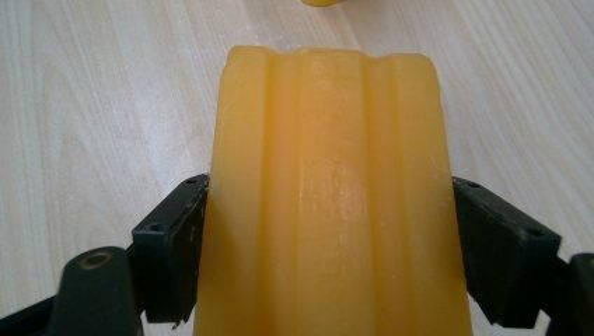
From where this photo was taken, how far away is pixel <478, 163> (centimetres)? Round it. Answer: I'd estimate 16 cm.
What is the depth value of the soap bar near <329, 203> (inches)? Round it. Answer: Somewhere near 3 in.
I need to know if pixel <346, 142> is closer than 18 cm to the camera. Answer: yep
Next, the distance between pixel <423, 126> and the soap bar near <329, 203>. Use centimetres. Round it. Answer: That's roughly 4 cm.
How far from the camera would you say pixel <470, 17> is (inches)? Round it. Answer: The camera is 7 in from pixel <470, 17>.
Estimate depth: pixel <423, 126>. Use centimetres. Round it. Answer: About 9 cm from the camera.
